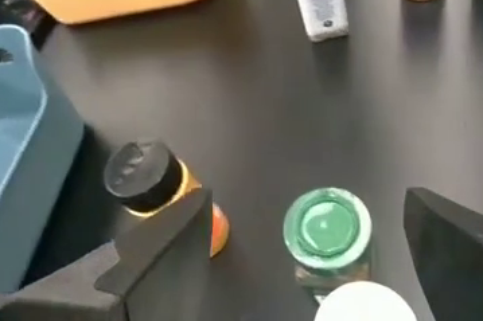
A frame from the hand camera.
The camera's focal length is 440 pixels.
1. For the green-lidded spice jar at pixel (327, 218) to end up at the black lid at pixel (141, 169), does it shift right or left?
Left.
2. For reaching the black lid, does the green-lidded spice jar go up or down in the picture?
Up.
